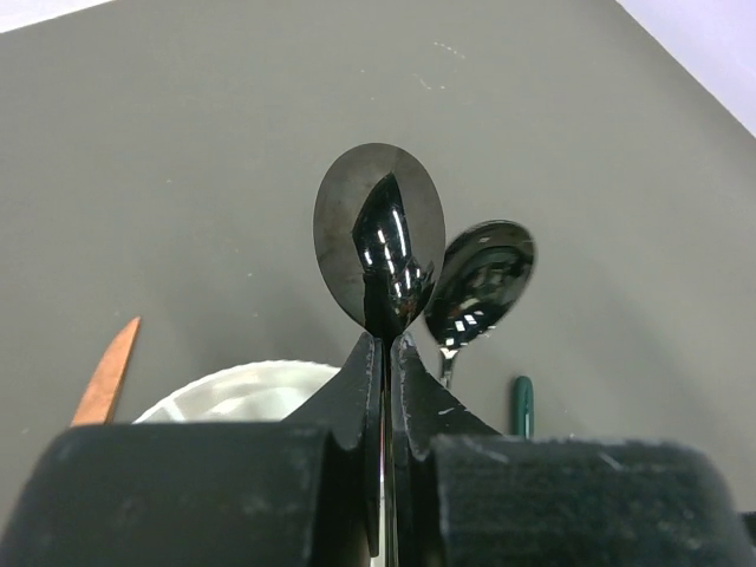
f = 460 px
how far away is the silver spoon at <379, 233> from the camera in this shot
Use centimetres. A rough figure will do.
It's 13 centimetres away.

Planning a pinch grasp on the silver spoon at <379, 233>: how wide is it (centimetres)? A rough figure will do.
Around 4 centimetres across.

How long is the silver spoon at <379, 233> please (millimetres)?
That's around 56 millimetres.

